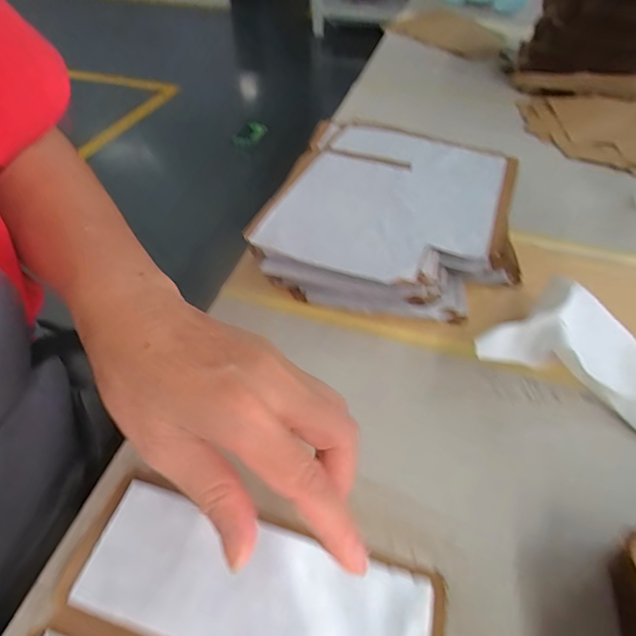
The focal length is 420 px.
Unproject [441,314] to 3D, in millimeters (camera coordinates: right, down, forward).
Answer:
(102, -3, 347)

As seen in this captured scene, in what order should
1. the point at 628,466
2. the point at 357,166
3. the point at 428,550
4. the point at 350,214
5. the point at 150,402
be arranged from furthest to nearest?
the point at 357,166 → the point at 350,214 → the point at 628,466 → the point at 428,550 → the point at 150,402

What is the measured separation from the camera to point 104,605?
0.691 feet

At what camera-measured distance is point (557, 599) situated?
0.22 m

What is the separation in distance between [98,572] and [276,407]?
0.14 m

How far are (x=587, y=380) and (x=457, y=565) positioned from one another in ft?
0.51

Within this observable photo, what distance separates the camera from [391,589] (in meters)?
0.22

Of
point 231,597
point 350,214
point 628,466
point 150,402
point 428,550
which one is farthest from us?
point 350,214

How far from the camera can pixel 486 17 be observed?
0.88m

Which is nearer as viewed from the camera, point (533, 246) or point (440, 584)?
point (440, 584)

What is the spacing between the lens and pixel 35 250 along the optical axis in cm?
24.3

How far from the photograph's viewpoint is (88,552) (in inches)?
8.92

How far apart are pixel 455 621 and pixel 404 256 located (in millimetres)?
234

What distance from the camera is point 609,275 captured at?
16.71 inches

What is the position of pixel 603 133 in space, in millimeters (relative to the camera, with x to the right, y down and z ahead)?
(443, -286, 651)

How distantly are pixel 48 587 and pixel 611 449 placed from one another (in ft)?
1.13

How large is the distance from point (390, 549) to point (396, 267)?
195 mm

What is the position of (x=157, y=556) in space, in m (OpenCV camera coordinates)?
(-0.086, 0.128, 0.225)

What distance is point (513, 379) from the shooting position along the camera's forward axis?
1.018ft

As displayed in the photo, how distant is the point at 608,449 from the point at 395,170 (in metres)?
0.29

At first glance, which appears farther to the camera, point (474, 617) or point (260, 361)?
point (474, 617)

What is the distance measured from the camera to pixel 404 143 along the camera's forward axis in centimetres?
46.0

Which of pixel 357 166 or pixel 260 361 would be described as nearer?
pixel 260 361
